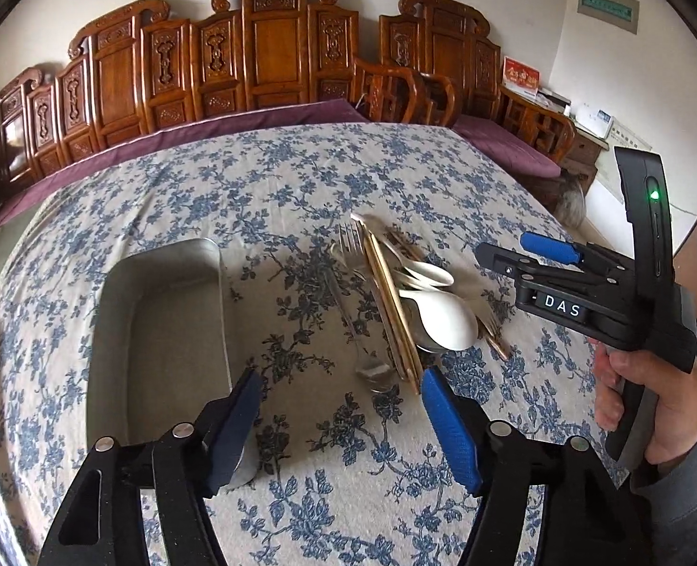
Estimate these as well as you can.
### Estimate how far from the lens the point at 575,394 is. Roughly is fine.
Roughly 22 centimetres.

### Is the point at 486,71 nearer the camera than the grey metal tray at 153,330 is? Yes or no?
No.

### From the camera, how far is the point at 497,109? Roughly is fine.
Roughly 124 centimetres.

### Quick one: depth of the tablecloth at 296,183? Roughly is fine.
Roughly 41 centimetres.

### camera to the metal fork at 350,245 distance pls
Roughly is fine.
Roughly 33 centimetres.

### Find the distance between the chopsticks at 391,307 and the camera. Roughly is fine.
Roughly 27 centimetres.

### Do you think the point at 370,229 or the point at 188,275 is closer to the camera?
The point at 188,275.

